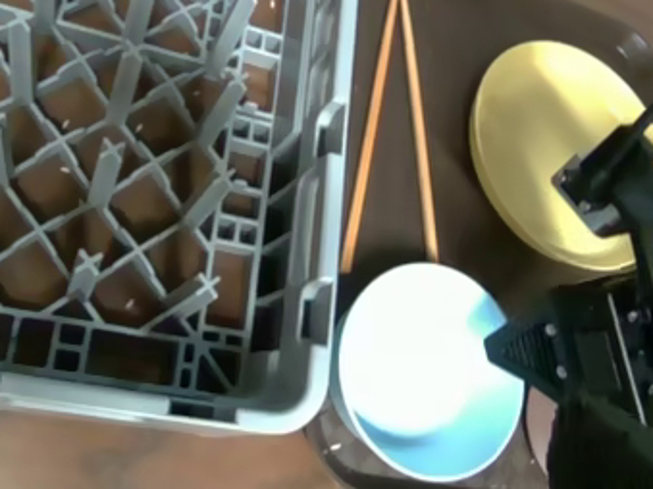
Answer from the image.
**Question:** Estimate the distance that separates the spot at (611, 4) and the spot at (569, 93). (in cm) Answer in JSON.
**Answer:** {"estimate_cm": 13.1}

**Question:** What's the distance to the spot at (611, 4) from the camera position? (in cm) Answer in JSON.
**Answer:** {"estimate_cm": 58.6}

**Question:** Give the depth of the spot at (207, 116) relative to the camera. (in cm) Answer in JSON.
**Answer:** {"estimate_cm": 33.8}

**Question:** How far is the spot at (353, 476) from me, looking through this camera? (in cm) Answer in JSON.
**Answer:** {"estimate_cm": 37.9}

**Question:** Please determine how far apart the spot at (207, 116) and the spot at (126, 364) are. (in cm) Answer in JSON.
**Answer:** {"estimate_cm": 14.2}

